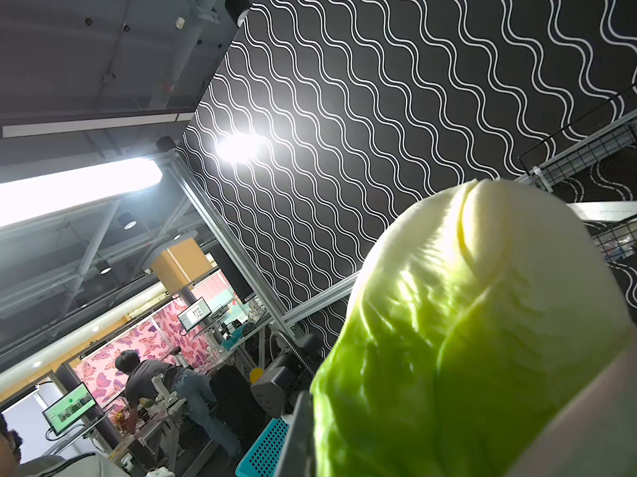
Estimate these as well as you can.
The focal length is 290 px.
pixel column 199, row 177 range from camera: 32.7 inches
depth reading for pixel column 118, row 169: 27.2 inches
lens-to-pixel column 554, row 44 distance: 16.0 inches
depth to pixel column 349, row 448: 2.7 inches
